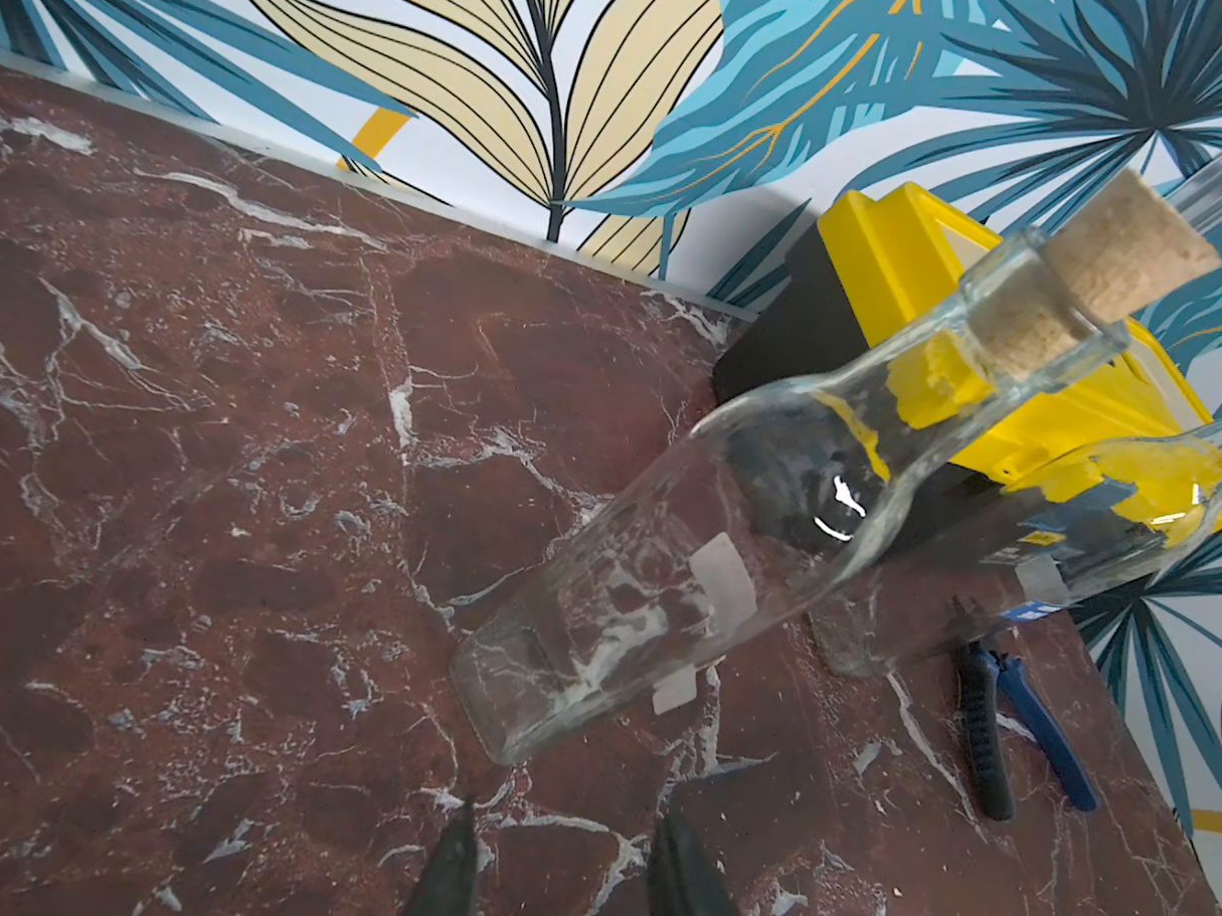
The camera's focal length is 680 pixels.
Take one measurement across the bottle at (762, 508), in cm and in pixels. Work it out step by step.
True size: about 27.6 cm
Edges: (472, 722), (1170, 208)
Apparent size = sqrt((1170 - 472)^2 + (722 - 208)^2) = 867 px
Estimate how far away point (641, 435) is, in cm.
45.5
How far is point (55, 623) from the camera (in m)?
0.241
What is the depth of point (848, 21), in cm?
45.1
